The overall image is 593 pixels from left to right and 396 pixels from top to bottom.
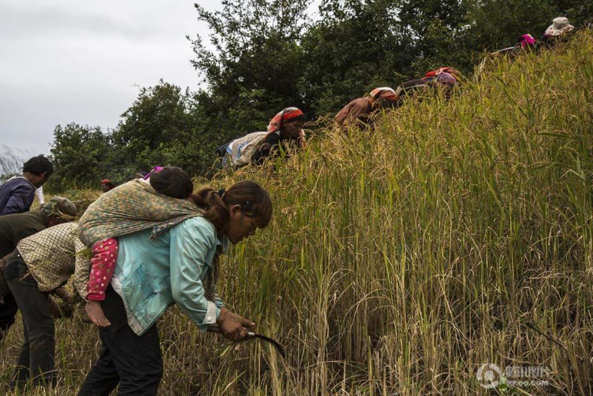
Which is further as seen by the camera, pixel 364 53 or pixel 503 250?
pixel 364 53

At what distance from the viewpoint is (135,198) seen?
2723mm

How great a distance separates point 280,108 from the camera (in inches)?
533

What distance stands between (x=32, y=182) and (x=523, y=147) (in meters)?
3.96

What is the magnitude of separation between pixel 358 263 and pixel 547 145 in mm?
1343

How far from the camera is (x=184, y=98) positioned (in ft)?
53.2

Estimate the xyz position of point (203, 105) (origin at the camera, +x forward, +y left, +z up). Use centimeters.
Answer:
(1494, 244, 241)

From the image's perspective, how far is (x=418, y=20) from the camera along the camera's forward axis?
506 inches

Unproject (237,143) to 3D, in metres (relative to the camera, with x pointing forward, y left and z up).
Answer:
(5.48, 0.57, 0.52)

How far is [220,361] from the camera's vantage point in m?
3.32

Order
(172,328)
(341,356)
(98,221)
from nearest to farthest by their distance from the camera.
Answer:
(98,221) < (341,356) < (172,328)

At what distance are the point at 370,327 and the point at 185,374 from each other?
118 centimetres

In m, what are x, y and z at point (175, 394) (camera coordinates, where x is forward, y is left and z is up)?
(3.45, 0.72, -1.18)

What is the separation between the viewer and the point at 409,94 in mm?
6917

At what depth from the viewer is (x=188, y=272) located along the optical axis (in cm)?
255

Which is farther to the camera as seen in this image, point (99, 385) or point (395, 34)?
point (395, 34)

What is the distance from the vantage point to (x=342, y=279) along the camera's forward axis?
131 inches

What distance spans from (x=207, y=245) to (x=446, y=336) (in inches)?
50.9

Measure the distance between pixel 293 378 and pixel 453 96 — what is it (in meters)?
3.42

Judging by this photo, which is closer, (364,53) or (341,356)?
(341,356)

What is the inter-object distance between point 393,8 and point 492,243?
433 inches

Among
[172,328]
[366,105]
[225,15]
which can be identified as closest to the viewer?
[172,328]

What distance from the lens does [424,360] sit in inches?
112
